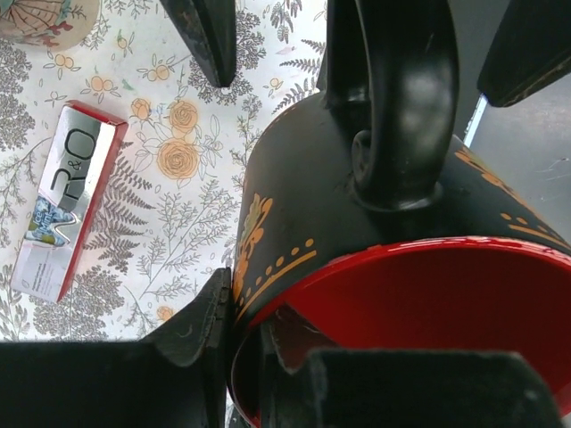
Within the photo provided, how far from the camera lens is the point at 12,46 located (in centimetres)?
31.7

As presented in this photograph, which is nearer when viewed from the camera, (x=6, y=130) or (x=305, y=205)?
(x=305, y=205)

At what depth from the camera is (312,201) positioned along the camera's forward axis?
10.7 centimetres

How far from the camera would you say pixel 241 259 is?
0.118 meters

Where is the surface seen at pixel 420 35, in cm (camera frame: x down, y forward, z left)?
(-3.4, 7.5, -2.5)

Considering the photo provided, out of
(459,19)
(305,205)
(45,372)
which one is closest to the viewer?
(45,372)

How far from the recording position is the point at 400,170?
0.291ft

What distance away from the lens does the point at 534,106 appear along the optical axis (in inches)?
15.29

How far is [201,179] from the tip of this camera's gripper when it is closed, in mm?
242

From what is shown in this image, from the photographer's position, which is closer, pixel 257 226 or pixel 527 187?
pixel 257 226

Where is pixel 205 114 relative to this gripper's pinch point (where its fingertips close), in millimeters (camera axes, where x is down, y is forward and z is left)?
(-114, 208, 59)

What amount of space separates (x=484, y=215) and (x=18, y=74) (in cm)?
39.0

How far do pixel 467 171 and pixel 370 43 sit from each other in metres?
0.048

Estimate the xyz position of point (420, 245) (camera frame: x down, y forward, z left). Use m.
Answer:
(0.007, 0.086, -0.029)

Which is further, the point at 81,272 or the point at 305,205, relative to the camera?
the point at 81,272

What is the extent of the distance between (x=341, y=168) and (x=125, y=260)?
0.341 meters

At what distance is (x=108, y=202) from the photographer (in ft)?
1.213

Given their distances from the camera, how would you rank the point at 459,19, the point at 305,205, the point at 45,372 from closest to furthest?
the point at 45,372 < the point at 305,205 < the point at 459,19

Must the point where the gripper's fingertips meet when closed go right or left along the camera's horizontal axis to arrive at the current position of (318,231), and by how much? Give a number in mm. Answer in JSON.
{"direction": "right", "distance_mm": 24}

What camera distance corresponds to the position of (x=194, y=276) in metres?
0.406

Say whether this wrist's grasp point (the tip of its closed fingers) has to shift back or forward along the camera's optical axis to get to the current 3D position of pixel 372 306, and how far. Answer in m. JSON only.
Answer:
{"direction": "forward", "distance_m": 0.020}

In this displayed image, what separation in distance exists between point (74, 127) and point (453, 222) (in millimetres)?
314

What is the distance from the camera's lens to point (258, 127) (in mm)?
365

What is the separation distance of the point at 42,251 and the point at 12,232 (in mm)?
67

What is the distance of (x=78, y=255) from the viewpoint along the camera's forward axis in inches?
13.99

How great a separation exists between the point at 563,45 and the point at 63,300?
45.3 centimetres

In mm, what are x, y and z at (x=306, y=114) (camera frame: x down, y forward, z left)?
(-39, 151, -8)
